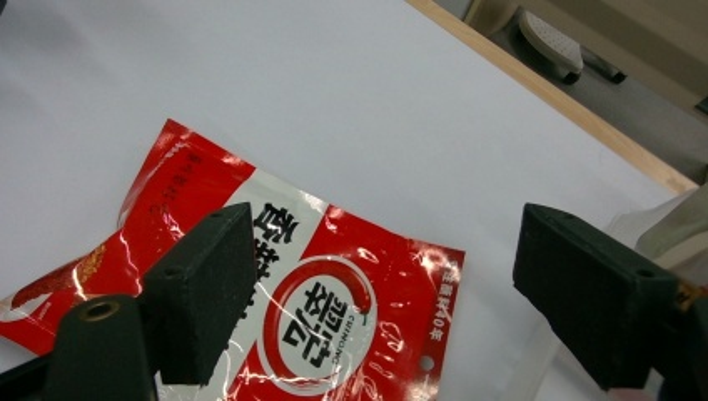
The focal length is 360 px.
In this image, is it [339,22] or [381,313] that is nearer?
[381,313]

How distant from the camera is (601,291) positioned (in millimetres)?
70

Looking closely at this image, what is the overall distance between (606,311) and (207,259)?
78mm

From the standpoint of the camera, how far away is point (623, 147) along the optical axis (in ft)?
1.436

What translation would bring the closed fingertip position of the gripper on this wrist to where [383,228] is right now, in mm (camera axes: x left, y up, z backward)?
(-13, -14, -148)

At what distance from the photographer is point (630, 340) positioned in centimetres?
6.6

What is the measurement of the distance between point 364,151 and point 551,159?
0.195 m

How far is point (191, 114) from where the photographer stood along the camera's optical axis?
28.0cm

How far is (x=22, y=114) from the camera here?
0.802 ft

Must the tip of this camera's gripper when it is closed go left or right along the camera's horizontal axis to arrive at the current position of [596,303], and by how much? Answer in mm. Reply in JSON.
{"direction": "right", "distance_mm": 39}

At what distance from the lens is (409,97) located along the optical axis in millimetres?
357

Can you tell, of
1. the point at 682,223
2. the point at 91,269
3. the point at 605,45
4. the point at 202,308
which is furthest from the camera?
the point at 605,45

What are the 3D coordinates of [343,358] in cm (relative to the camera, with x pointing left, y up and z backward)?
(0.6, -8.8, -20.2)

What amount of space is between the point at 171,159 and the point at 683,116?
7.773ft

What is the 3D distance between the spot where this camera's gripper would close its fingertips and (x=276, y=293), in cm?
12.5

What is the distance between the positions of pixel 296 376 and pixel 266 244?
0.079 meters

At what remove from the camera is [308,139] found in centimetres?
29.4

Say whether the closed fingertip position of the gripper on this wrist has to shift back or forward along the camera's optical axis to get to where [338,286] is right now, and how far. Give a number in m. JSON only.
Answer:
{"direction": "forward", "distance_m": 0.115}

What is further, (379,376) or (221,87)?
(221,87)

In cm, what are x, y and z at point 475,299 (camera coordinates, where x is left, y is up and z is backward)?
(-8.4, -6.9, -25.0)

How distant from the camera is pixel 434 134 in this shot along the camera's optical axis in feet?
1.101

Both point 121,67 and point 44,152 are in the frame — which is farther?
point 121,67

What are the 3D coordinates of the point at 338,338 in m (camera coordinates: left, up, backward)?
(0.009, -0.079, -0.207)

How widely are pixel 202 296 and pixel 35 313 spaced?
159mm

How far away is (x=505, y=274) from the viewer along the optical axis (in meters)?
0.267

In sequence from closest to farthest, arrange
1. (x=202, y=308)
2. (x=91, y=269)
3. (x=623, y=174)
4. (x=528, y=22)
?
(x=202, y=308) → (x=91, y=269) → (x=623, y=174) → (x=528, y=22)

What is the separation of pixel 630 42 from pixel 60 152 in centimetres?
149.4
